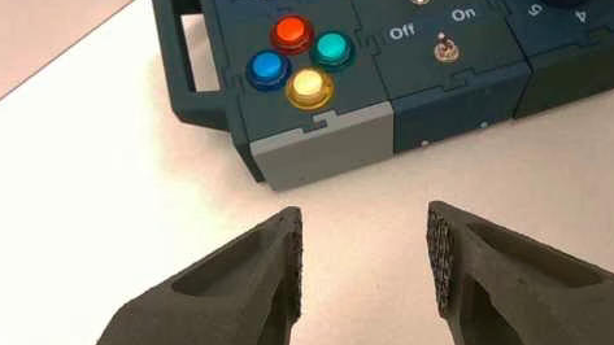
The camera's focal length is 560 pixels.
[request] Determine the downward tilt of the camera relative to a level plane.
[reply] about 68°
